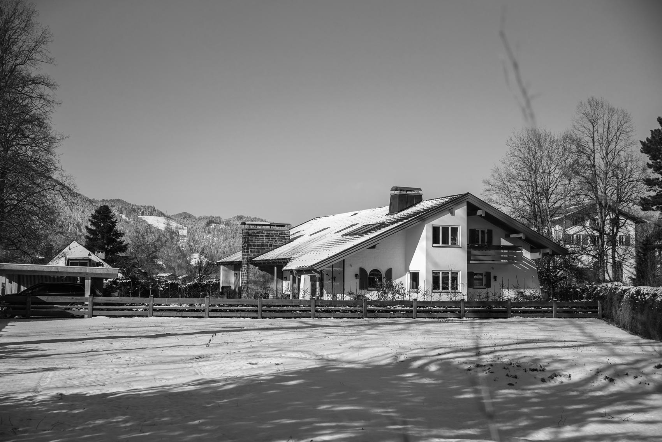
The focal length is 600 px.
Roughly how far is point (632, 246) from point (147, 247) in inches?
1705

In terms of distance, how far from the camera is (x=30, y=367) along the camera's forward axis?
41.5ft

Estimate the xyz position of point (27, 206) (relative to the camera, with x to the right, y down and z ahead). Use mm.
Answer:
(-13518, -624, 26875)

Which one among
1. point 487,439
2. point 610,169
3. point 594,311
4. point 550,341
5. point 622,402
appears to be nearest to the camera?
point 487,439

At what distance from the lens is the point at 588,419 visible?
30.7 feet

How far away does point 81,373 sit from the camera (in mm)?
12000

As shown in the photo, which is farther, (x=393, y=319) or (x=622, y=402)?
(x=393, y=319)

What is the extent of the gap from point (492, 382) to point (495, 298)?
2288 cm

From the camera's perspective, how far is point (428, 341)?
17.8 meters

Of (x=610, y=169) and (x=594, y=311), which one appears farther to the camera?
(x=610, y=169)

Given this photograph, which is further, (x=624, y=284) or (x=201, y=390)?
(x=624, y=284)

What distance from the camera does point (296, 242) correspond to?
141 ft

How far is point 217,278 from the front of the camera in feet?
192

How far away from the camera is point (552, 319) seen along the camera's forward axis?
2892 centimetres

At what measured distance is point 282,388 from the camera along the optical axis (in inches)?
432

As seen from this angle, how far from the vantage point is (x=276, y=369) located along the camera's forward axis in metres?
13.0

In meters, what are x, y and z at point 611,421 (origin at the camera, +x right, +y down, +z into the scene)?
(4.32, 3.07, 9.29)

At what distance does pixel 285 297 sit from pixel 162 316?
34.3 ft

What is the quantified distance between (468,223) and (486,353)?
21.2 meters

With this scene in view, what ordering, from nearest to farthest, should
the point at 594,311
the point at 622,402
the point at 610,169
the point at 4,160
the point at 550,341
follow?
1. the point at 622,402
2. the point at 550,341
3. the point at 4,160
4. the point at 594,311
5. the point at 610,169

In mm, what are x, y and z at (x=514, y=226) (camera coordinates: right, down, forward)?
(10398, 287, 34250)

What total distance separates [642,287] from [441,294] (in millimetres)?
12379

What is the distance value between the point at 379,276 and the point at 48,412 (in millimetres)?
24997
